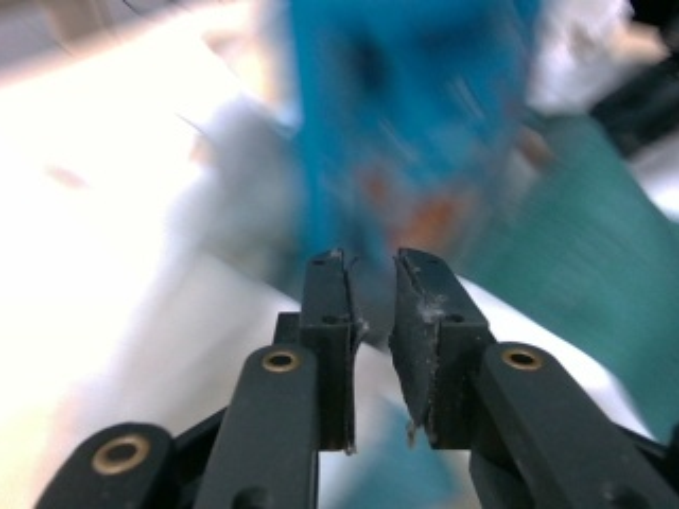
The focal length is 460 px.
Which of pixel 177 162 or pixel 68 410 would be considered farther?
pixel 177 162

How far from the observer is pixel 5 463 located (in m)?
0.176

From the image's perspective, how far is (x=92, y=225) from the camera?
0.262 meters

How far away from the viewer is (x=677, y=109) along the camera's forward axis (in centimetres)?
19.1

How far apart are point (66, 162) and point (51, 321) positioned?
13.0 centimetres

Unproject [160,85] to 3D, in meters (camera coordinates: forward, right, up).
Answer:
(0.366, -0.144, 0.135)

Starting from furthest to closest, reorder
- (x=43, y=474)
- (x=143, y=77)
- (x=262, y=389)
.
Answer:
(x=143, y=77), (x=43, y=474), (x=262, y=389)

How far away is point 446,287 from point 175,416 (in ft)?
0.446

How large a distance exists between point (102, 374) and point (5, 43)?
247.5 centimetres

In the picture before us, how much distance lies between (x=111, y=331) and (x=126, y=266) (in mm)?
43

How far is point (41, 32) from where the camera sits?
6.724 feet

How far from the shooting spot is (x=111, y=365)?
194 millimetres

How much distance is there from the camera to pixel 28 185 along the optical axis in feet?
0.933

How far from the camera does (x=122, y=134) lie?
32.0 cm

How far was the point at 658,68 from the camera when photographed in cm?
20.1

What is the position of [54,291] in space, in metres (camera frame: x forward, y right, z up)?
(0.231, -0.145, -0.019)

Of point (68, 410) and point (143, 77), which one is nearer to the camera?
point (68, 410)

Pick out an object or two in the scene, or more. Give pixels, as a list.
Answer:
- blurred snack bag (406, 117)
